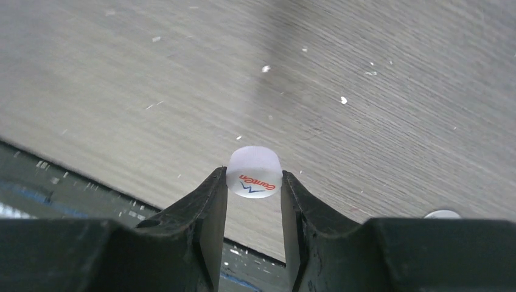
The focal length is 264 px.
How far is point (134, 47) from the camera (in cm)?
19.2
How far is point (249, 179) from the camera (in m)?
0.131
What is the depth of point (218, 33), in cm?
17.8
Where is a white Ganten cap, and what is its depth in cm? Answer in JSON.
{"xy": [254, 172], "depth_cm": 12.8}
